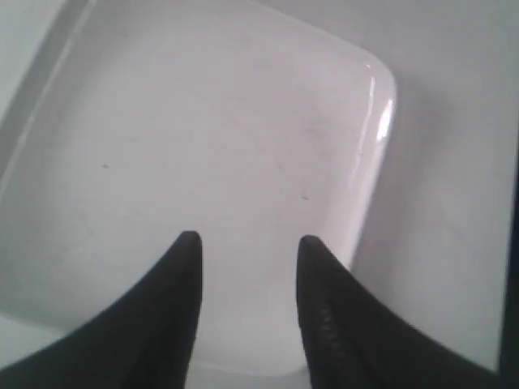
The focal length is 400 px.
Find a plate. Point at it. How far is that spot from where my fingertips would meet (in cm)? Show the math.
Where the fingertips would meet: pixel (256, 284), depth ~ 12.0 cm
Plate: pixel (203, 122), depth ~ 28.7 cm
Ahead = object depth - fingertip depth = 28.7 - 12.0 = 16.7 cm
Right of the fingertips ~ -3.9 cm
Down from the fingertips ~ -7.2 cm
Distance = sqrt(ahead**2 + right**2 + down**2) = sqrt(16.7**2 + (-3.9)**2 + (-7.2)**2) = 18.6 cm
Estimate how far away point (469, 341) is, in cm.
30.0
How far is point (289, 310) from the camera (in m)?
0.276
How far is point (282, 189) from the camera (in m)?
0.290
